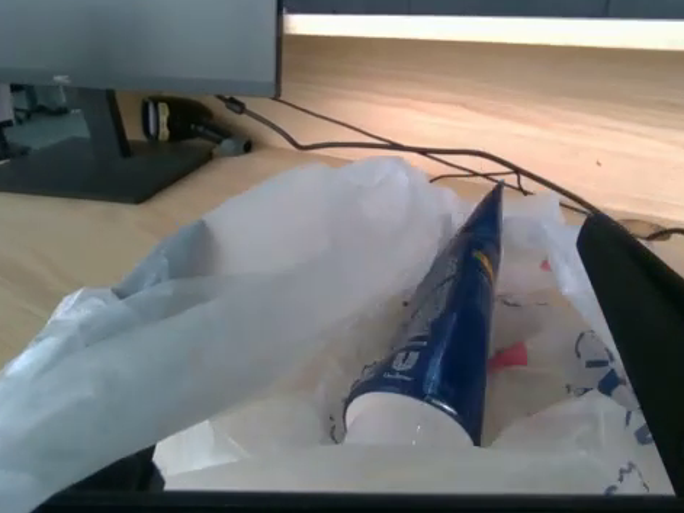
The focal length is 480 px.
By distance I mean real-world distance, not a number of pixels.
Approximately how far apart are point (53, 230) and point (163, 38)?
0.23 meters

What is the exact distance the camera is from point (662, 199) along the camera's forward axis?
0.46 m

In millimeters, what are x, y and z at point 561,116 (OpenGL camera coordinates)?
(224, 142, -475)

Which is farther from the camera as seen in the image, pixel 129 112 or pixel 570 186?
pixel 129 112

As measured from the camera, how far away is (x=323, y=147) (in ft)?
2.05

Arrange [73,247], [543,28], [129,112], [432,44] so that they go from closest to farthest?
[543,28] < [73,247] < [432,44] < [129,112]

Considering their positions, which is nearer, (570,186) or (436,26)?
(436,26)

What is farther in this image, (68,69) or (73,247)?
(68,69)

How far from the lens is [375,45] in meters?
0.54

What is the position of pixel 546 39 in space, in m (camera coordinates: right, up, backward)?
(0.162, 0.171, -0.369)

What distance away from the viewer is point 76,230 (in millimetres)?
466

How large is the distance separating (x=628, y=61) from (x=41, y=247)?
1.832 ft

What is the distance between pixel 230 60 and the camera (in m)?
0.50

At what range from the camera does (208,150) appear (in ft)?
2.13

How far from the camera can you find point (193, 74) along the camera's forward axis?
0.51 m

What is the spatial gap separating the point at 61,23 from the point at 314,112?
0.29 m

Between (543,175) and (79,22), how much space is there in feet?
1.76

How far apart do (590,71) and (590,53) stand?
0.02 meters

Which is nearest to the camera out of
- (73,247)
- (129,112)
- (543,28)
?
(543,28)

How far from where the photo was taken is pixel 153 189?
0.54m

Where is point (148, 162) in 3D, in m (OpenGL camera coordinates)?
(-0.242, 0.119, -0.611)

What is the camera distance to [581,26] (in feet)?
1.16

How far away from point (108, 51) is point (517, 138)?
45.7 cm
